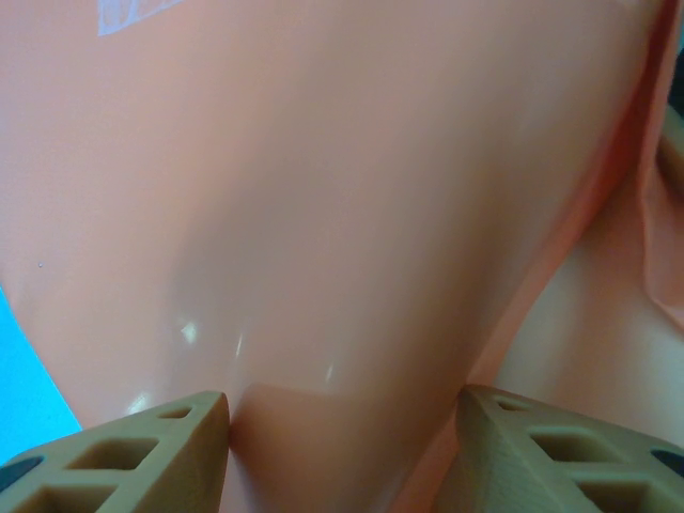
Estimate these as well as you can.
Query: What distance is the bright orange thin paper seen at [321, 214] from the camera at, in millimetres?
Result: The depth is 88 mm.
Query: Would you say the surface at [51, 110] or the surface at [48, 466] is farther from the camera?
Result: I'd go with the surface at [51, 110].
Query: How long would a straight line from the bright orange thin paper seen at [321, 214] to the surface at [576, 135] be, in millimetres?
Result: Around 51 mm.
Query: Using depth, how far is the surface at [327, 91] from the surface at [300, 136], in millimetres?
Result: Looks like 11 mm.
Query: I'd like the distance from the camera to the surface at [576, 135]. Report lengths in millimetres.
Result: I'd say 77 mm.
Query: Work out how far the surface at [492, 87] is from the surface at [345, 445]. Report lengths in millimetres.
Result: Somewhere around 73 mm.
